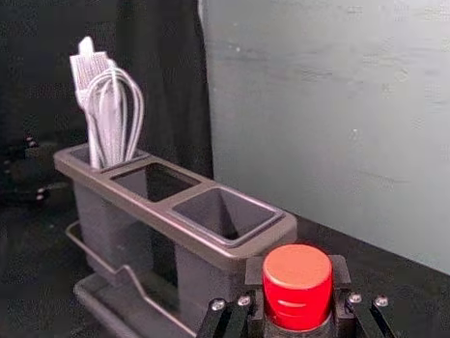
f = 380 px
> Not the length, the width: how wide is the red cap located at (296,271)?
1.0 inches
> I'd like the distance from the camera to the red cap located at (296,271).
5.5 inches
